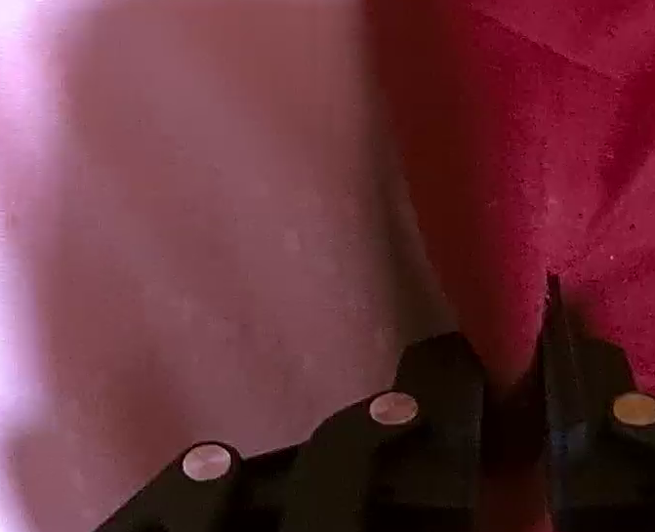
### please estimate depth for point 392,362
124 millimetres.

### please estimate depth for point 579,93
137 millimetres.

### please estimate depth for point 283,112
132 millimetres.

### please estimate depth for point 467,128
121 millimetres.

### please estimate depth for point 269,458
83 millimetres.

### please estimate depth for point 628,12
151 millimetres.

